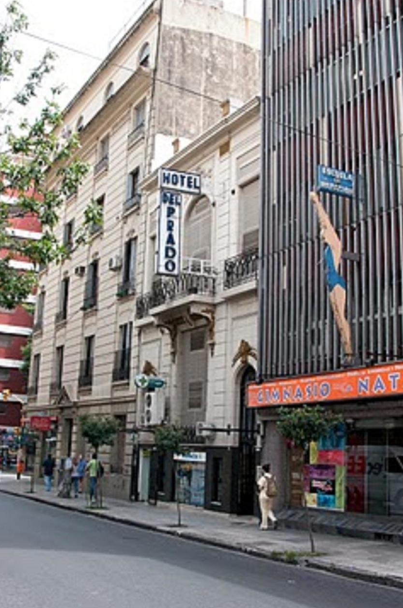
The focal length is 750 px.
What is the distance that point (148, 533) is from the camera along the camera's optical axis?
17.9 meters

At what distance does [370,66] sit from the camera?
62.1 ft

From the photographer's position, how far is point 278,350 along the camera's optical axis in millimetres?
20712

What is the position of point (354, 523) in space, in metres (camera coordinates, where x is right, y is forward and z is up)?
(3.53, 17.55, -5.07)

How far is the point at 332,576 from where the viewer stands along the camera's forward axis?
1224cm

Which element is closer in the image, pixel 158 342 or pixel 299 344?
pixel 299 344

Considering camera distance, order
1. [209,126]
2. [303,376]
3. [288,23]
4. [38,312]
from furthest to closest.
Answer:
[38,312]
[209,126]
[288,23]
[303,376]

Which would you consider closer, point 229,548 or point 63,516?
point 229,548

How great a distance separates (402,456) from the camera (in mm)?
16933

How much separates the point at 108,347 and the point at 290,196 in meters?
13.8

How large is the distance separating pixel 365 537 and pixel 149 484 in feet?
39.4

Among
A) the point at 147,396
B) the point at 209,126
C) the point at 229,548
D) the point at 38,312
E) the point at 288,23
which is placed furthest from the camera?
the point at 38,312

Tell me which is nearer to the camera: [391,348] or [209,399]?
[391,348]

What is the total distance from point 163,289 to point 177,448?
6.64 meters

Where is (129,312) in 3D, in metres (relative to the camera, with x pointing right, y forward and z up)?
(-2.97, 30.88, -0.35)

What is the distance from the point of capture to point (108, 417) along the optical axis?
29.2m

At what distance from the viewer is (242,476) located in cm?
2245

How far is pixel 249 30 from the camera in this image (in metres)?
33.9

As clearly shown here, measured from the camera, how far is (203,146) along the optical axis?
2627cm

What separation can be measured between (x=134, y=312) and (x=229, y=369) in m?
7.76

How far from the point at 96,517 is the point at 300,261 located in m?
9.46

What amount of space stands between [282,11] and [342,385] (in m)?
12.5

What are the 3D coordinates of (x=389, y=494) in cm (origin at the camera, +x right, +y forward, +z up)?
(425, 1723, -431)
